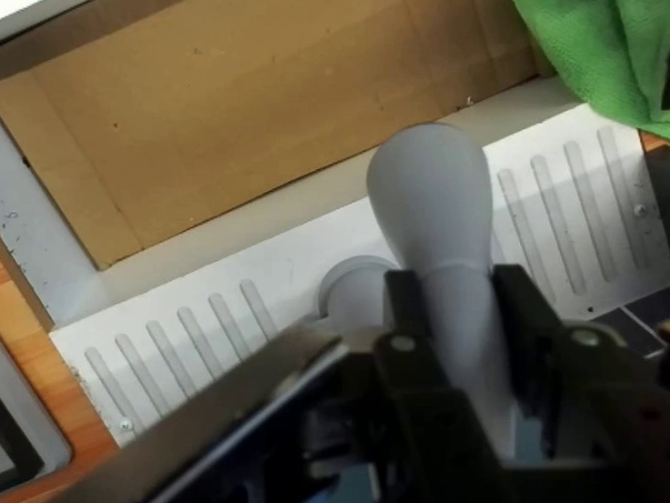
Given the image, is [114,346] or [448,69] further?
[448,69]

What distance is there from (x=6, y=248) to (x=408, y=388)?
30.6cm

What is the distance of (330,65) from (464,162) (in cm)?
24.0

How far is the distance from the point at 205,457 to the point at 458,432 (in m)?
0.036

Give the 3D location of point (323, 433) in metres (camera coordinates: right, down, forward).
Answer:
(-0.002, 0.032, 0.119)

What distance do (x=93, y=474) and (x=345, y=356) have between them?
0.165 feet

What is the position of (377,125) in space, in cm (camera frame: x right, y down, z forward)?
(2.7, -8.0, 41.8)

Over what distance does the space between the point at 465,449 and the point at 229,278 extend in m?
0.270

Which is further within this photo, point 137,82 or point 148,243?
point 148,243

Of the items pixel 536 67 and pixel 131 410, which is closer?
pixel 131 410

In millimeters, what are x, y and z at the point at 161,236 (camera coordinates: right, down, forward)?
(-113, -10, 436)

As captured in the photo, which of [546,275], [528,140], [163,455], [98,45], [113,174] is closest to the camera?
[163,455]

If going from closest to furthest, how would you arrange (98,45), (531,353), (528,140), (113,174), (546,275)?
(531,353), (528,140), (546,275), (98,45), (113,174)

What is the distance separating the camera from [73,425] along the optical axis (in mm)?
371

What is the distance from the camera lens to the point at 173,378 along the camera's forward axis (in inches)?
14.44

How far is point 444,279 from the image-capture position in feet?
0.525

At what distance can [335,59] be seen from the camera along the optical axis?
0.402 m

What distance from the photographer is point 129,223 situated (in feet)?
1.414

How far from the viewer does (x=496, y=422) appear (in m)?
0.143

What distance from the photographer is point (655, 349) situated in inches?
12.73

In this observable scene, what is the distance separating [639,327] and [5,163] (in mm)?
360

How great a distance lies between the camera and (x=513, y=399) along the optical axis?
149mm

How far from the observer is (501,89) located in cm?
42.0
